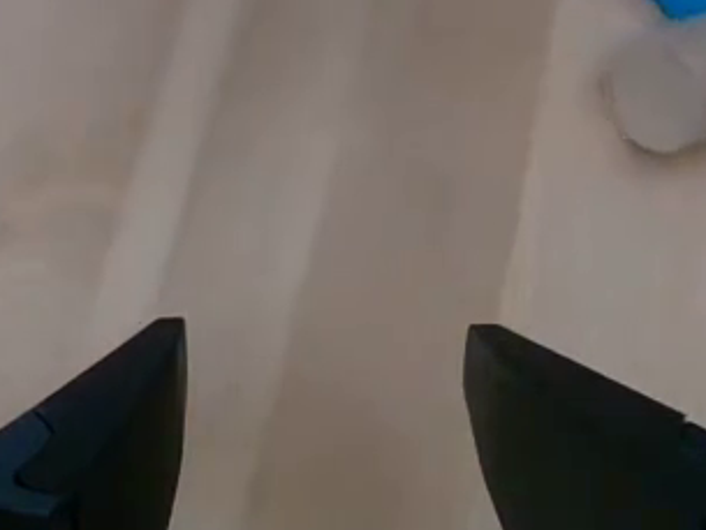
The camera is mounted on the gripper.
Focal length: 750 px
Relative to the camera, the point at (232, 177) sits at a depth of 18 cm.
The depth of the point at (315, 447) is 17 cm.
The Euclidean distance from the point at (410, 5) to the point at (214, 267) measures 9 cm.
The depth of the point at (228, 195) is 18 cm.
